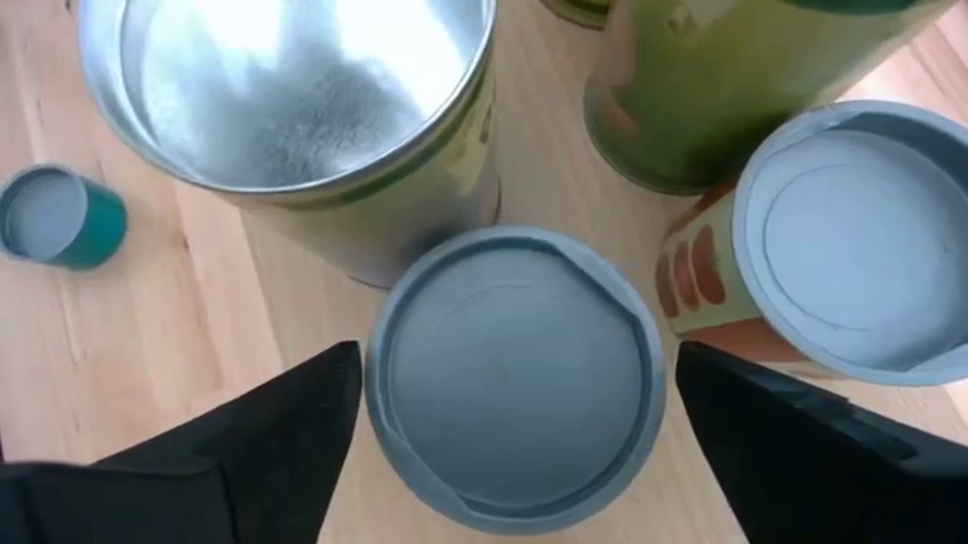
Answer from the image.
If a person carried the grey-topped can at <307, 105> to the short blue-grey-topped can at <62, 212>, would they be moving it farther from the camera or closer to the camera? farther
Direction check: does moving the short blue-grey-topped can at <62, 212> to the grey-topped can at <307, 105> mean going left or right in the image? right
